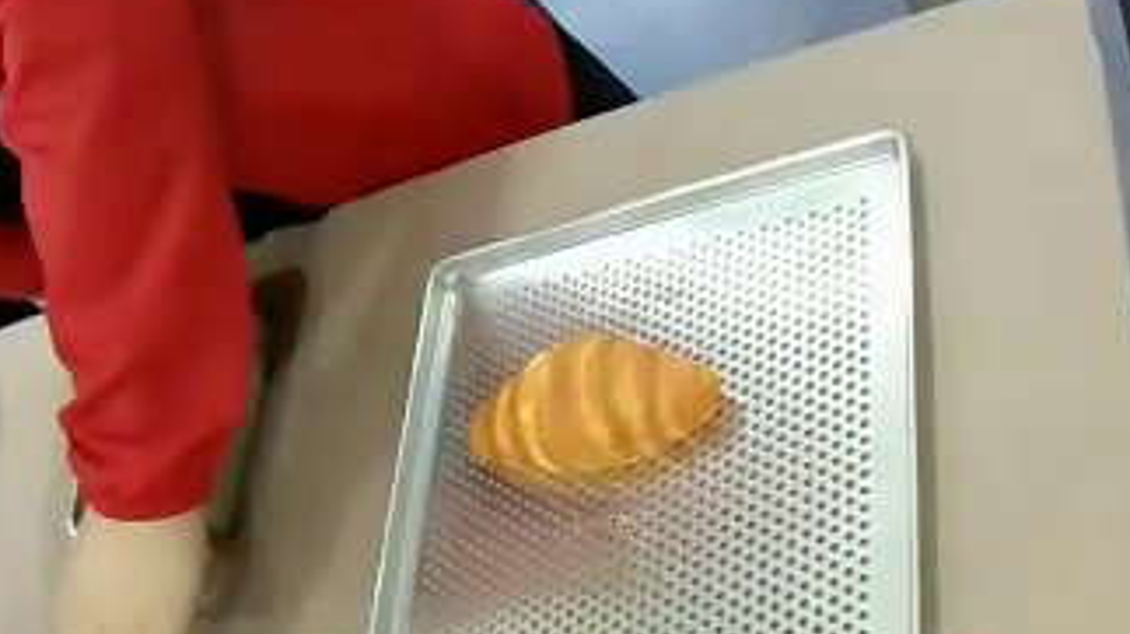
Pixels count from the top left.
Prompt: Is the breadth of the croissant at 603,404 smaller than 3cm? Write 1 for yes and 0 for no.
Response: 0

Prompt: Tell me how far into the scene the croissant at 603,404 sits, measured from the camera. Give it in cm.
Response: 60.1cm

